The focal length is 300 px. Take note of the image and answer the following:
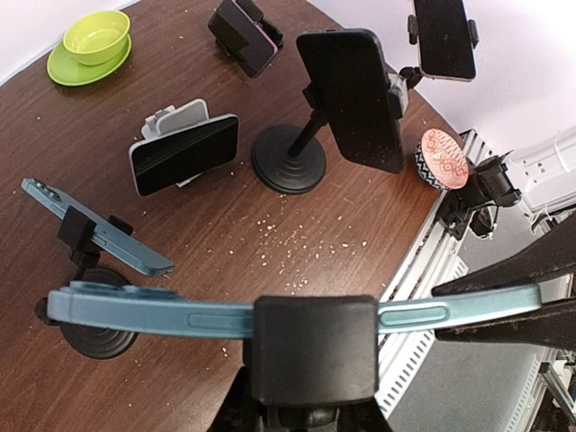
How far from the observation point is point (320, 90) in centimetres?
24.2

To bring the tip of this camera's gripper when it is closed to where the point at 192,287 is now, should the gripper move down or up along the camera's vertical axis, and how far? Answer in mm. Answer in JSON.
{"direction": "down", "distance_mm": 24}

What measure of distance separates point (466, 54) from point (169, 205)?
0.42m

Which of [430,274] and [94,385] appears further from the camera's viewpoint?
[430,274]

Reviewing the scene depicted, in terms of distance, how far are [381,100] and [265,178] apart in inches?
8.86

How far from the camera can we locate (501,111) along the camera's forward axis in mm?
551

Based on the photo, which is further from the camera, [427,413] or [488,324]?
[427,413]

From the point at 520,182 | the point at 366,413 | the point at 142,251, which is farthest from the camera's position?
the point at 520,182

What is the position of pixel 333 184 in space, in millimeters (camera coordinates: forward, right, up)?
(455, 56, 62)

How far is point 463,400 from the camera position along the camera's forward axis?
1.387ft

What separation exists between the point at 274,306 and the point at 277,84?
19.42 inches

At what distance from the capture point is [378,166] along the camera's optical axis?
28.9cm

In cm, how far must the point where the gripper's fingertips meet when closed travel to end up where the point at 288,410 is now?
2.3

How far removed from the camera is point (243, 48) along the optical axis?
42.5cm

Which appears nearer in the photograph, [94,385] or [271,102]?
[94,385]

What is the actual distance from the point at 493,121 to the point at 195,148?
25.67 inches

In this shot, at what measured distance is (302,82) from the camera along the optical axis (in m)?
0.50

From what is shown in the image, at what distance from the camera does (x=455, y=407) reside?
415mm

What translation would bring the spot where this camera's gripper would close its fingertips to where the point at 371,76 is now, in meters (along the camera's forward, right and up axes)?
(0.103, 0.053, 0.160)

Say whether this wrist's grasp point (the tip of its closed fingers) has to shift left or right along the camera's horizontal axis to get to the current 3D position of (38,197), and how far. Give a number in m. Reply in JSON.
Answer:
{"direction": "left", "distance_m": 0.200}

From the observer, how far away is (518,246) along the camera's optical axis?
1.897ft

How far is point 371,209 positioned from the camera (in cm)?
46.6

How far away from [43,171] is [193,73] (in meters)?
0.28

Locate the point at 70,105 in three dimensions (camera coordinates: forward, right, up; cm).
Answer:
(35.3, -34.8, 18.4)

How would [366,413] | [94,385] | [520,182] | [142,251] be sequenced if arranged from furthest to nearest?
[520,182] > [94,385] > [142,251] > [366,413]

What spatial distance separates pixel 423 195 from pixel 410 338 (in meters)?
0.25

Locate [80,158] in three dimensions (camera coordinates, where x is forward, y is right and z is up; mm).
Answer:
(342, -301, 92)
